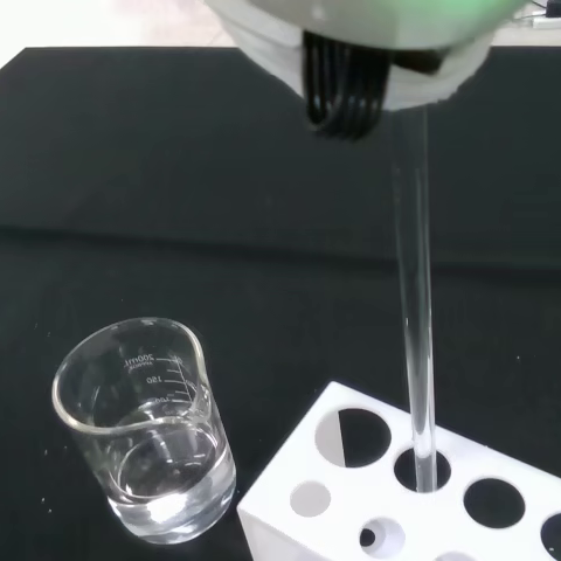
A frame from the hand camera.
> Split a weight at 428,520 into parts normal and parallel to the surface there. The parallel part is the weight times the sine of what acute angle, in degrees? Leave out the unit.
1
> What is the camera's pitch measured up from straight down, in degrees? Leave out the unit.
49
